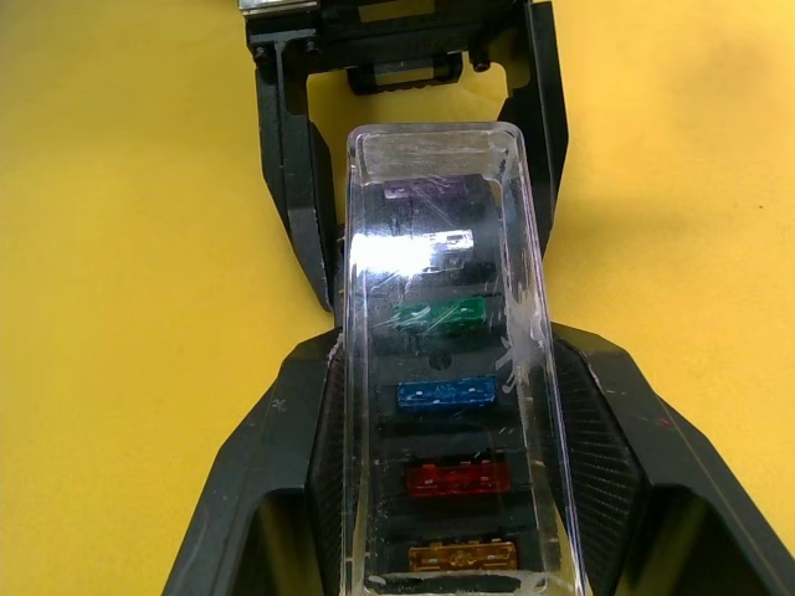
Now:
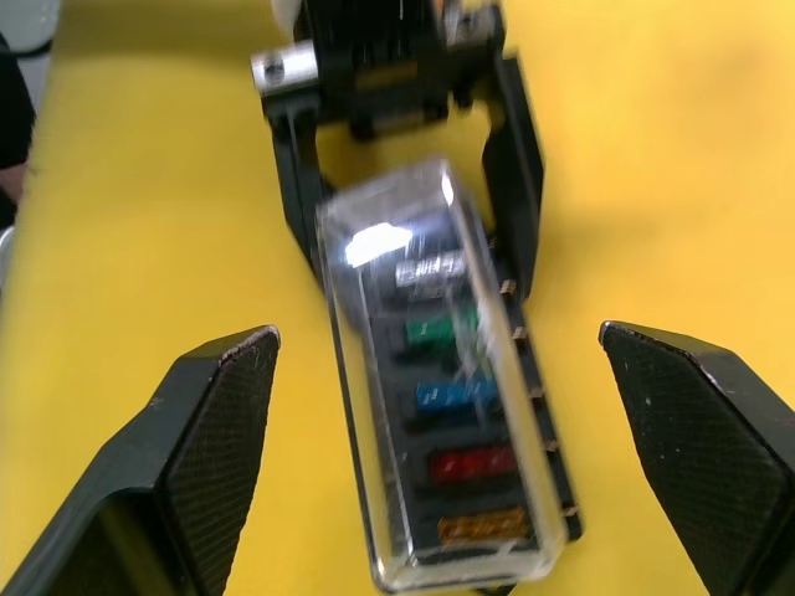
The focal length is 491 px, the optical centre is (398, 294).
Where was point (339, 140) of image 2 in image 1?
[333, 88]
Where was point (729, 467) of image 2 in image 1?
on the gripper
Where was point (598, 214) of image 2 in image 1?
[615, 202]
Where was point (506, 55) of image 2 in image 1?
[535, 6]
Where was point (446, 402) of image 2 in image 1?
[433, 403]
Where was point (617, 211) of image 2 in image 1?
[637, 201]
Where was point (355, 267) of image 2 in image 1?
moved
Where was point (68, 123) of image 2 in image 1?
[13, 36]
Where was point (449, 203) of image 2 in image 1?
moved
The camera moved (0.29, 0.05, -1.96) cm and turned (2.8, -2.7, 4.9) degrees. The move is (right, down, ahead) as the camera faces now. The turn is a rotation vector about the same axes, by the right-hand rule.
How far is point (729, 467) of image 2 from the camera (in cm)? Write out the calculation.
Match in image 1: it moves with the camera, so can't triangulate
Depth by eye ≈ 6.5 cm
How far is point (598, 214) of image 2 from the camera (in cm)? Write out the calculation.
Match in image 1: (615, 202)
Lens distortion: small
With the camera's turn undone = (615, 202) rotated by (-2.8, 2.7, -4.9) degrees = (633, 206)
Parallax in x = 633 − 598 = 35 px
Pixels from centre = 633 − 398 = 235 px
Depth = (focal length × move right − pixels from centre × move ahead) ÷ parallax = (491 × 0.29 − 235 × (-1.96)) ÷ 35 = (142.39 − (-460.6)) ÷ 35 = 602.99 ÷ 35 = 17.2 cm
